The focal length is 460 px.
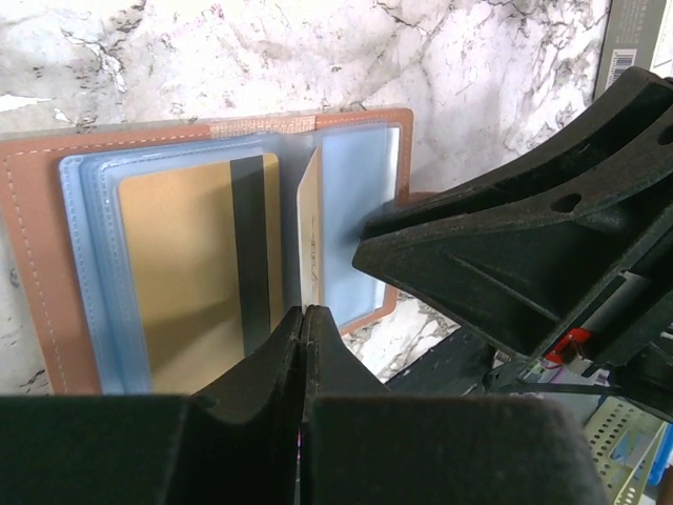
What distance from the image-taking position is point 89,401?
0.107 feet

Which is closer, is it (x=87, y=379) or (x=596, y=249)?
(x=87, y=379)

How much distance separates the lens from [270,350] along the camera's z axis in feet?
0.331

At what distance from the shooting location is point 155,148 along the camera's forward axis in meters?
0.129

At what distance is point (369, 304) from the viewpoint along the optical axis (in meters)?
0.229

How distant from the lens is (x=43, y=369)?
0.432 ft

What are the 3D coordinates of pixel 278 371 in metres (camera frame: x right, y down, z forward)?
(-0.011, 0.023, 0.089)

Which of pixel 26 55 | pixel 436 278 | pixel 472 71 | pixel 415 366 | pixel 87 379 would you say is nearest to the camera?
pixel 26 55

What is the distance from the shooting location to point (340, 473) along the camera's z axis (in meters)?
0.030

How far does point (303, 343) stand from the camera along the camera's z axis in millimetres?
107

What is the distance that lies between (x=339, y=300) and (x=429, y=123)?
3.81 inches

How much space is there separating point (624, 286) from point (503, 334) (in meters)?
0.046

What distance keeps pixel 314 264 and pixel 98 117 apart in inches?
3.50

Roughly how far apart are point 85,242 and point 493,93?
223 millimetres

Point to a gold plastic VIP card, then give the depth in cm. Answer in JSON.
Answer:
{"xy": [309, 226], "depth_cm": 16.7}

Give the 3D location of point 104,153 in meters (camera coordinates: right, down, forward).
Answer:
(-0.061, -0.026, 0.119)

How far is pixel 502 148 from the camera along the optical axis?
0.282 m
